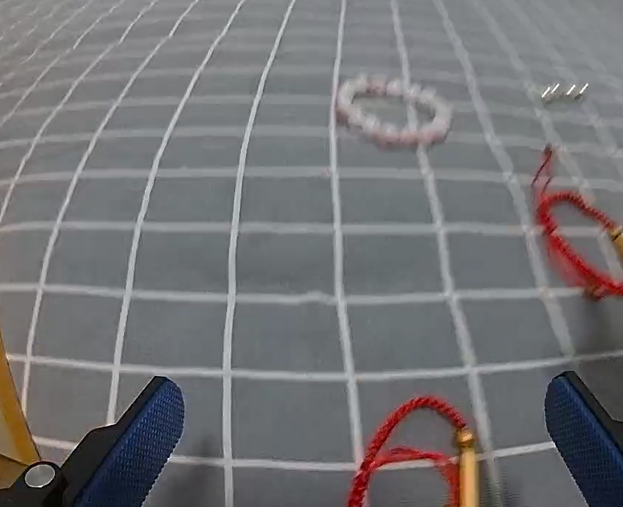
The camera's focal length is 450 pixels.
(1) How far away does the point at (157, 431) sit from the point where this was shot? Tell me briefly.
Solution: The point at (157, 431) lies at roughly 10.3 centimeters from the camera.
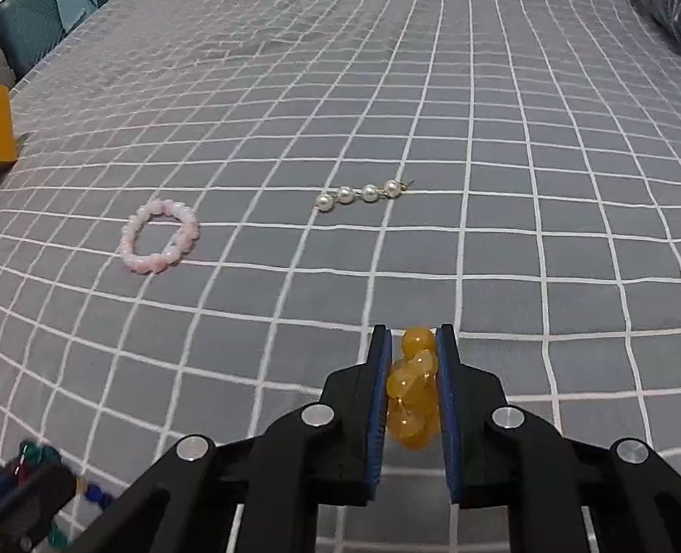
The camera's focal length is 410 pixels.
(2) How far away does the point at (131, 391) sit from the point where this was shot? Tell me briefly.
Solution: The point at (131, 391) lies at roughly 20.8 centimeters from the camera.
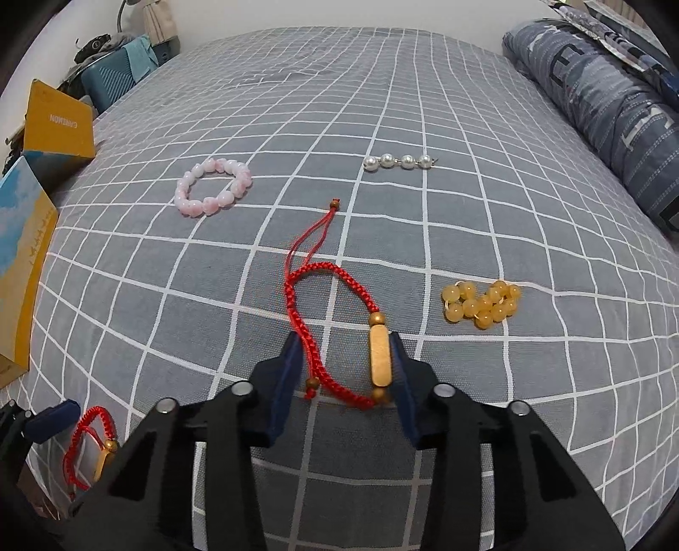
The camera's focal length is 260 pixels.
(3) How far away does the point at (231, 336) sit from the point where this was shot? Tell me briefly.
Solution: The point at (231, 336) lies at roughly 11.9 centimeters from the camera.
